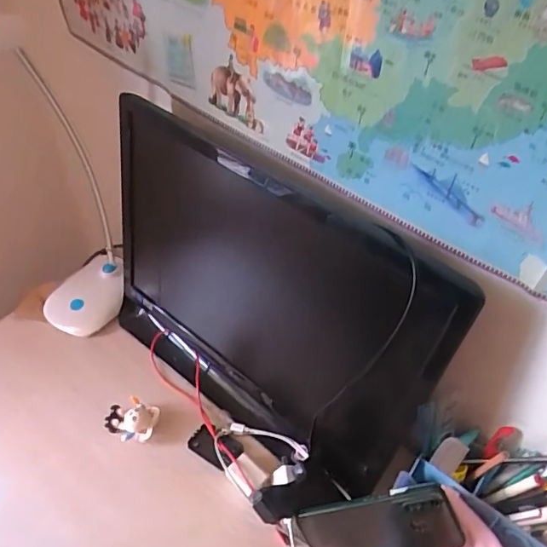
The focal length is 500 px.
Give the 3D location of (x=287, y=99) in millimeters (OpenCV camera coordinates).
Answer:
(13, -156, 457)

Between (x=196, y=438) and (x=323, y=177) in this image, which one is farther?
(x=196, y=438)

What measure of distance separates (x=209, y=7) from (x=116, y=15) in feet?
0.490

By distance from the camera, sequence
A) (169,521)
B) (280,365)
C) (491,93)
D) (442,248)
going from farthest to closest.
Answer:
(280,365) > (169,521) > (442,248) > (491,93)

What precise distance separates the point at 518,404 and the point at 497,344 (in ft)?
0.245

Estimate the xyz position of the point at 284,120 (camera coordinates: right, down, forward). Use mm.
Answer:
(10, -142, 471)

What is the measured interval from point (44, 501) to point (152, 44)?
0.526m

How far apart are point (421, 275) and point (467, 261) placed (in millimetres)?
44

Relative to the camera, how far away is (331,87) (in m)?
0.428

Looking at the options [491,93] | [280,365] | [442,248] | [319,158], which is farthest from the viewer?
[280,365]

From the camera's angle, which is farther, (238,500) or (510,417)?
(238,500)

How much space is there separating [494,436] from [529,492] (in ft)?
0.198

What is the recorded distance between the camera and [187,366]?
67.8 cm

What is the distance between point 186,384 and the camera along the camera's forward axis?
0.682 metres

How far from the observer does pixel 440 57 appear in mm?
354

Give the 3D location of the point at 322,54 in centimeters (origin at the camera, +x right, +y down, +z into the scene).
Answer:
(4.0, -17.9, 41.7)

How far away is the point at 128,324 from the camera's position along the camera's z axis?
0.732 m

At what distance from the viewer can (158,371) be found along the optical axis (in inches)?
27.39

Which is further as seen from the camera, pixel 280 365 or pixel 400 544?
pixel 280 365

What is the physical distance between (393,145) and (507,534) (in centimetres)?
41.1

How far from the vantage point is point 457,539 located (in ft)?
1.571

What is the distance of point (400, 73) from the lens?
0.377 metres

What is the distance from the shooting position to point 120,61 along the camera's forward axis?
57.5 centimetres
